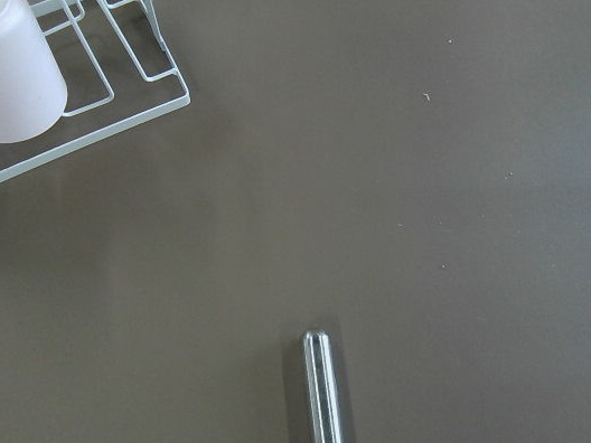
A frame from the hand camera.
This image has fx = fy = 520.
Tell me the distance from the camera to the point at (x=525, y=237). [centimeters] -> 44.9 cm
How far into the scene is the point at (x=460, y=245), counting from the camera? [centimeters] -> 44.1 cm
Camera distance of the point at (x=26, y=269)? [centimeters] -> 40.4 cm
